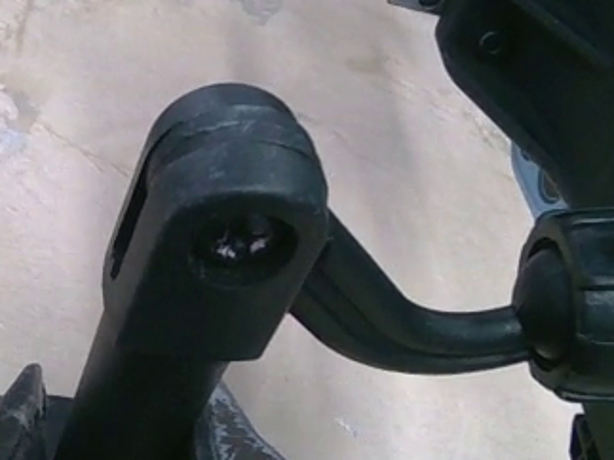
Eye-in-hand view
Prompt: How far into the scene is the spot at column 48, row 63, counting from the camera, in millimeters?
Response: It's roughly 320 mm from the lens.

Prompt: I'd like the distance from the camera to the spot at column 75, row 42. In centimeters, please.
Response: Estimated at 33.5 cm.

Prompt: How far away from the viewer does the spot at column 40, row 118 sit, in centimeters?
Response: It's roughly 29.6 cm from the lens.

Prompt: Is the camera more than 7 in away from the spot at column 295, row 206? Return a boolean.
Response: false

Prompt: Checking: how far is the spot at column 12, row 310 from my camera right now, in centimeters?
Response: I'd say 23.5 cm.

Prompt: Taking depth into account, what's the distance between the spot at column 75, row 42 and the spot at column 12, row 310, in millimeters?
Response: Straight line: 144 mm.

